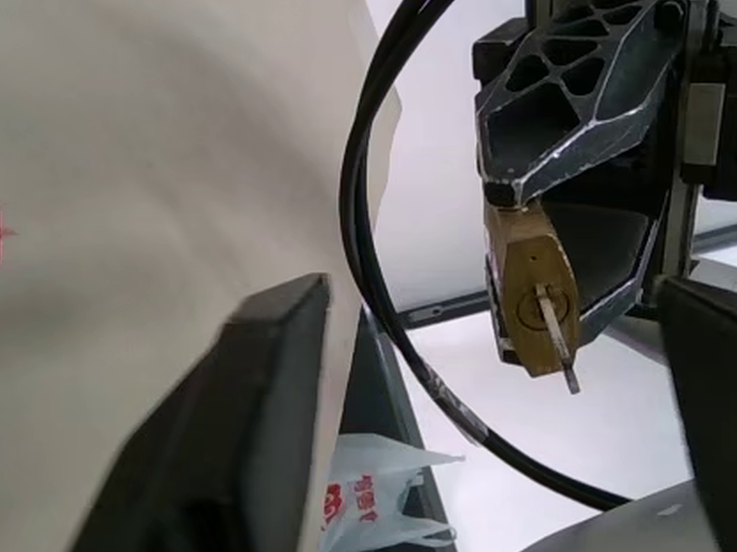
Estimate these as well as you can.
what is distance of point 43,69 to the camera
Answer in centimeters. 19.3 cm, roughly.
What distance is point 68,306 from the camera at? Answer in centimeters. 17.8 cm, roughly.
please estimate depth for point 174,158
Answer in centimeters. The depth is 24.8 cm.
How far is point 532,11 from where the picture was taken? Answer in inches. Roughly 6.2 in.
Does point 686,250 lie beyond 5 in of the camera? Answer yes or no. yes
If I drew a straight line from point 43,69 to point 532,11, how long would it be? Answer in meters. Roughly 0.130 m.
